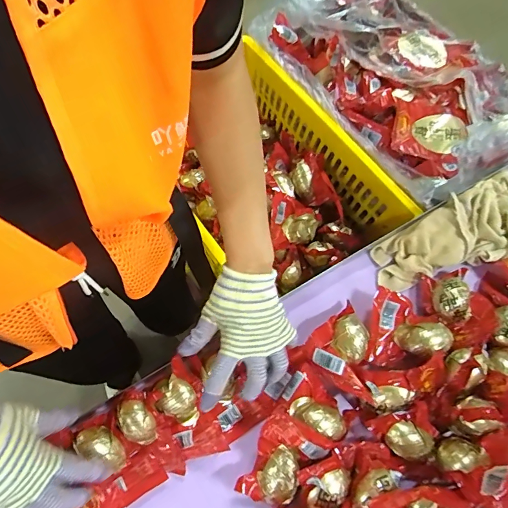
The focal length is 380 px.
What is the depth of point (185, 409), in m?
0.427
